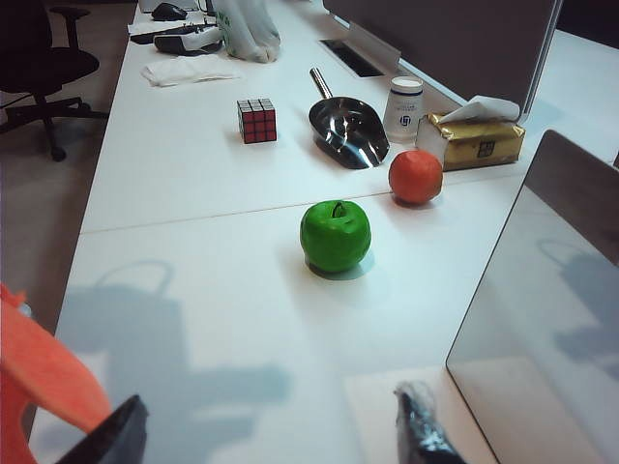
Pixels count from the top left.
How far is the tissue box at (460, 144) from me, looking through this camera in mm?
676

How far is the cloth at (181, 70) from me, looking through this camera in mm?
1058

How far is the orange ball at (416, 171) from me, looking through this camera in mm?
577

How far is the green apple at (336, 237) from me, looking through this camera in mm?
457

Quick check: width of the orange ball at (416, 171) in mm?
70

